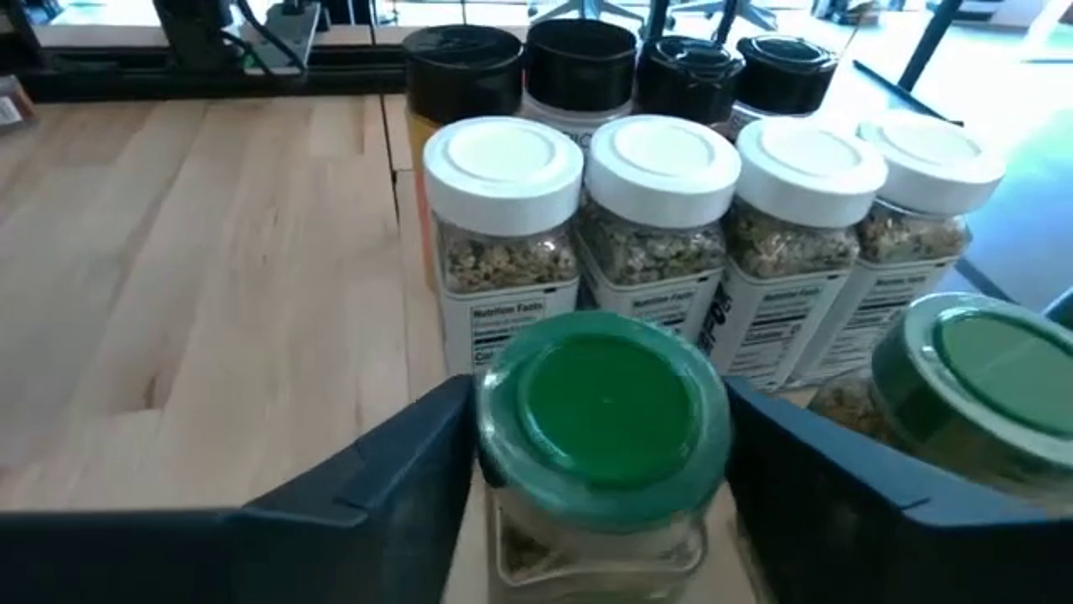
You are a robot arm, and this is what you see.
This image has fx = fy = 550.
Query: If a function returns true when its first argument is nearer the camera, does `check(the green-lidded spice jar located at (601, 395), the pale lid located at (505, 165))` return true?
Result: yes
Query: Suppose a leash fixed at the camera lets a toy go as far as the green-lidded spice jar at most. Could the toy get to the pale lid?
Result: no
